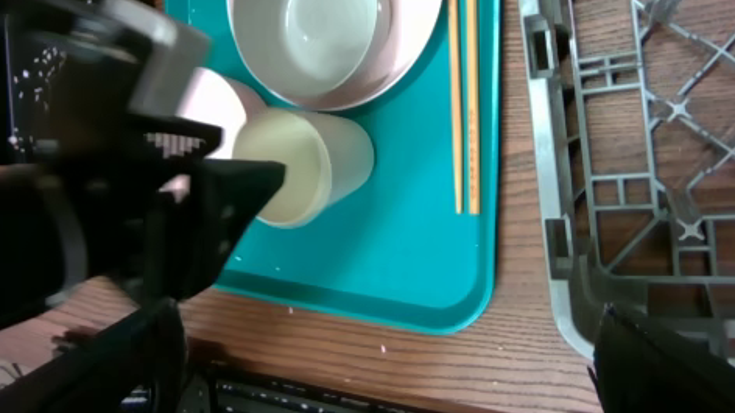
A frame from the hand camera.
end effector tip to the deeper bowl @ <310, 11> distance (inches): 13
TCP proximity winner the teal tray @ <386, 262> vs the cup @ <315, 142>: cup
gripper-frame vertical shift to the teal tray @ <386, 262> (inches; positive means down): 7
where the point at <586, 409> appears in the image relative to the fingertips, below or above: below
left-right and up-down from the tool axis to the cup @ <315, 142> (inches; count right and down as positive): (-2, 2)
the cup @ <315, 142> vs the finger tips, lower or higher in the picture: higher
